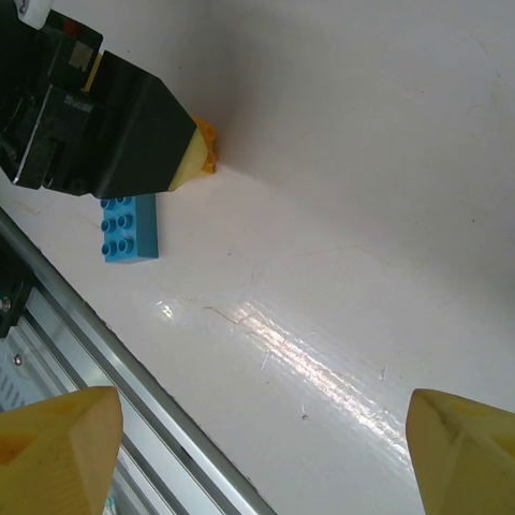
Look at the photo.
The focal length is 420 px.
Is the robot's tool lined up with the small blue brick near [128, 225], allowing 0.046 meters of error? Write 1 for yes and 0 for no.
Answer:
0
What depth does the camera see the small blue brick near [128, 225] at?
Answer:
Roughly 0.274 meters.
